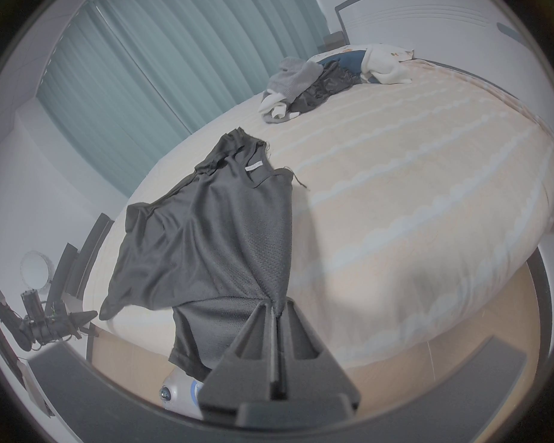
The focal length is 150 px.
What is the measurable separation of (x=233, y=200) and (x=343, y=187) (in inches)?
5.60

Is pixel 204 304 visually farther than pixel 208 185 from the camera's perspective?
No

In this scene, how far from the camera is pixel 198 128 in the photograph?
138.5 centimetres

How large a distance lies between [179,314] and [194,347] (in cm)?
4.4

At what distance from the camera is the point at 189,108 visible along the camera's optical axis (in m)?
1.201

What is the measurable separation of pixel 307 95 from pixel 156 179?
2.576ft

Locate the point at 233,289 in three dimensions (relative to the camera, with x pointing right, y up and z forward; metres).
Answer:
(-0.040, -0.063, 0.134)

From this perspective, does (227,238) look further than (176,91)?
No

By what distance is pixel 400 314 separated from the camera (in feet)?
0.261

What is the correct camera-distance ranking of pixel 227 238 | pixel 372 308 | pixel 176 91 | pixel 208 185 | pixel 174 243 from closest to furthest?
pixel 372 308
pixel 227 238
pixel 174 243
pixel 208 185
pixel 176 91

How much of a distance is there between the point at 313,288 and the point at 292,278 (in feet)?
0.068

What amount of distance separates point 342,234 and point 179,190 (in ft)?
1.323

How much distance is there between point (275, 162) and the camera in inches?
10.12

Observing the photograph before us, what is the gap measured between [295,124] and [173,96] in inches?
64.47

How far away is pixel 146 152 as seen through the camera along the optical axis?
1449 mm

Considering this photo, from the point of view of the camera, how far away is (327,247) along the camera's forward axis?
132 millimetres

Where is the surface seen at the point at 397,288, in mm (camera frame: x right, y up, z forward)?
(86, -48, 89)

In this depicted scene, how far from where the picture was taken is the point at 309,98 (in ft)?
1.036

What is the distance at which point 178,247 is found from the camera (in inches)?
8.65

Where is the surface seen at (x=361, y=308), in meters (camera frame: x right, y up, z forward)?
(0.060, -0.062, 0.094)

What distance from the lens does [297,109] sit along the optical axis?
13.20 inches

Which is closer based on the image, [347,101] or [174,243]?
[174,243]

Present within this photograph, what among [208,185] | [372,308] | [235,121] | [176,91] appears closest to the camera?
[372,308]
